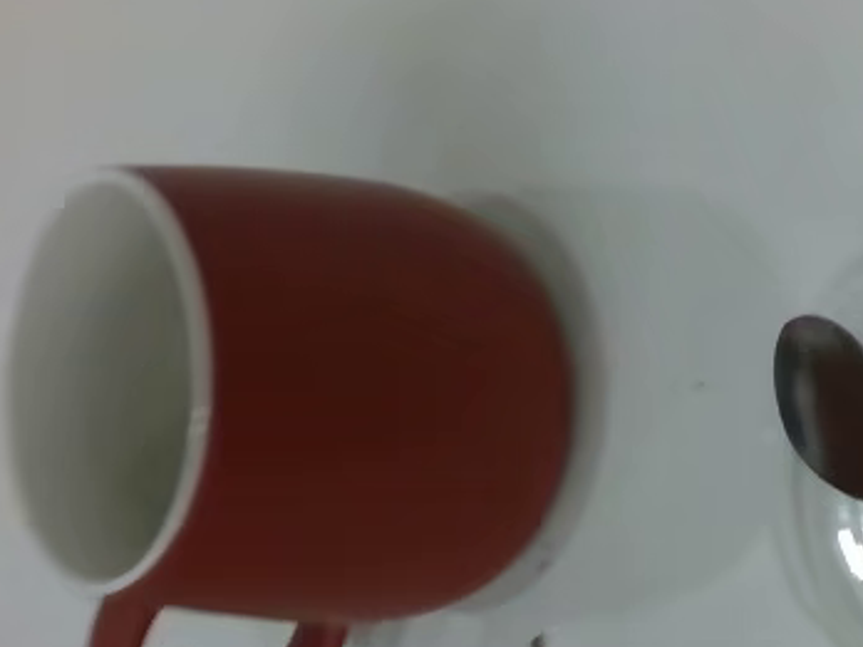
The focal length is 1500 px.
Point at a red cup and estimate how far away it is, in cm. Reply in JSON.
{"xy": [296, 387], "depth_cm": 26.2}
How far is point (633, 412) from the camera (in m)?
0.303
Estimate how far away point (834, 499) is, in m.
0.268
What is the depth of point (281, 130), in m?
0.393
